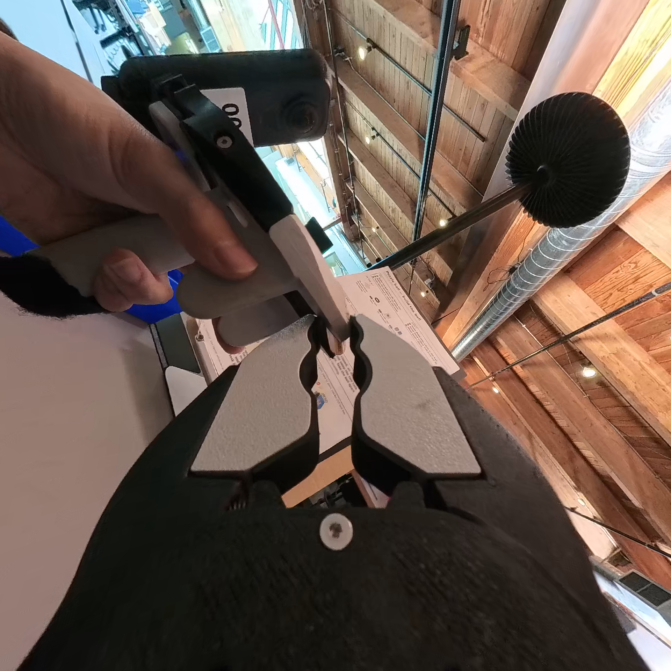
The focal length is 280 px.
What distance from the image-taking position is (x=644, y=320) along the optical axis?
2.54 meters

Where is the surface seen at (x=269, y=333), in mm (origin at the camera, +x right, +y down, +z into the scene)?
(-40, -1, 173)

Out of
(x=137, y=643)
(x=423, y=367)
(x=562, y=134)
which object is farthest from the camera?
(x=562, y=134)

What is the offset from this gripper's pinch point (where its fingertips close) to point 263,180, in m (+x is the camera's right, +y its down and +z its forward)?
(-0.028, -0.053, -0.035)

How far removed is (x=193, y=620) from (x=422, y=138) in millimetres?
4929

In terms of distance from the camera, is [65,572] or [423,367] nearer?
[423,367]

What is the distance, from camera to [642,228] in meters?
1.83

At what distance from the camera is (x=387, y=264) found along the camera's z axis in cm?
91.4

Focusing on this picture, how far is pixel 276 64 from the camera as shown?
0.15m

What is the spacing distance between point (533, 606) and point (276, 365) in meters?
0.08

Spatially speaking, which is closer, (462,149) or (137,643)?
(137,643)

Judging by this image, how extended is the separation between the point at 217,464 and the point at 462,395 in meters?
0.07

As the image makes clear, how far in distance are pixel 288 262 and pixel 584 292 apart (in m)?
3.84

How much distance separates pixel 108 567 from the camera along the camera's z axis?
0.160 ft

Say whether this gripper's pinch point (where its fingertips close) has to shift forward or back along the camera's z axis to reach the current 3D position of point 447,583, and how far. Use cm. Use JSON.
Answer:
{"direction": "back", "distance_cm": 10.1}

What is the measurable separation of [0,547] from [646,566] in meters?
6.85

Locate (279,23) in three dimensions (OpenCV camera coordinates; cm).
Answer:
(-91.0, -505.8, 456.5)

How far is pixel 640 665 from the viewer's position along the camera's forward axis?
0.04m

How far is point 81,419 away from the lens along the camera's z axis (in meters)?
0.30

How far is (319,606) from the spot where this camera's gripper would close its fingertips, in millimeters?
114

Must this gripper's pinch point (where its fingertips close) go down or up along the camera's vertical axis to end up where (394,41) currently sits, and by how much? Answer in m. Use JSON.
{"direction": "up", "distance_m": 3.588}

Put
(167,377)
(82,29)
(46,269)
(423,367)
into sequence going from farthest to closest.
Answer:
(82,29)
(167,377)
(46,269)
(423,367)

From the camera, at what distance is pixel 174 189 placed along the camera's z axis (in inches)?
4.27

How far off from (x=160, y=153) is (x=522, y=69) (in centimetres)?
349.1

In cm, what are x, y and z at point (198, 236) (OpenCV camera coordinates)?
(-5.3, -3.8, 10.8)

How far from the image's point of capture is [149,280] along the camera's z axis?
140 mm

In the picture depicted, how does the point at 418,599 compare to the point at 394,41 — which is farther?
the point at 394,41
